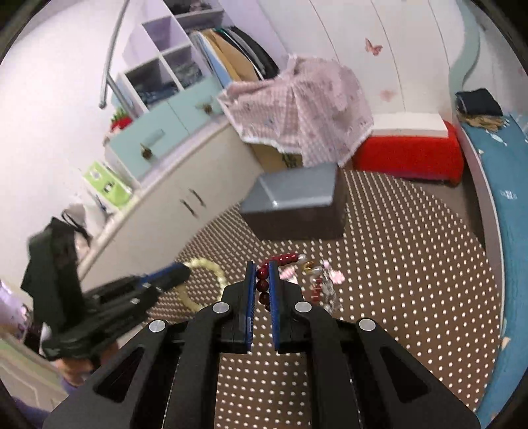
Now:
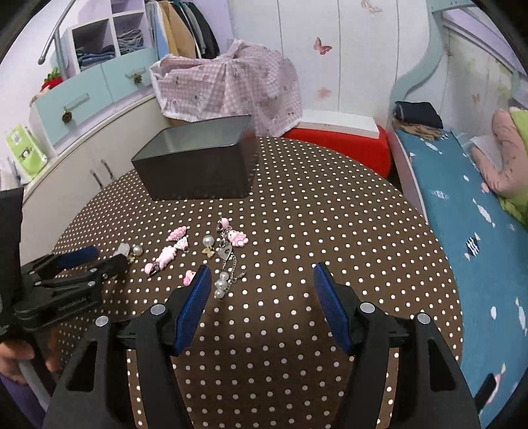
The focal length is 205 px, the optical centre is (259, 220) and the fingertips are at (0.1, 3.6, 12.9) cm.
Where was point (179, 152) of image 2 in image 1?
[282, 209]
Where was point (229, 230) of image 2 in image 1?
[330, 270]
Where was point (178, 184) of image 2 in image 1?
[281, 229]
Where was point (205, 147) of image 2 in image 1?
[305, 206]
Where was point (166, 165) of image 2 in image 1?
[271, 216]
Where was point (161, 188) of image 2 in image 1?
[267, 232]
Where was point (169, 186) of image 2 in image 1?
[274, 230]
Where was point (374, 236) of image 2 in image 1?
[446, 278]
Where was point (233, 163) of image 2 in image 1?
[329, 215]
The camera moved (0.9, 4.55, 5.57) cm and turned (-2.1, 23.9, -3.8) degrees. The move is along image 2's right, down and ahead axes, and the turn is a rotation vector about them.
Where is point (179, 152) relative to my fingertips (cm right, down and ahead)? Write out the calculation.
Match in image 1: (282, 209)
Lens distortion: too large to triangulate
Depth by eye ≈ 19.6 cm
Right of the camera ≈ -8.5 cm
Down from the camera ≈ -7.1 cm
Offset = (right, down, depth) − fingertips = (-8.5, -7.1, 19.6) − (0.1, 3.6, 12.9) = (-8.6, -10.7, 6.7) cm
Between the fingers? no
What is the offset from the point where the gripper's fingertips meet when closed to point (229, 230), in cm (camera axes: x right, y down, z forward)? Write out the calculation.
Match in image 1: (330, 270)
Lens distortion: too large to triangulate
Depth by eye ≈ 19.7 cm
Right of the camera = (x − centre x) × depth ÷ focal length = (229 − 259) × 19.7 ÷ 205 = -2.9 cm
Down from the camera = (y − centre y) × depth ÷ focal length = (230 − 220) × 19.7 ÷ 205 = 1.0 cm
Offset = (right, down, depth) − fingertips = (-2.9, 1.0, 19.7) − (0.1, 3.6, 12.9) = (-3.0, -2.6, 6.8) cm
Between the fingers? no
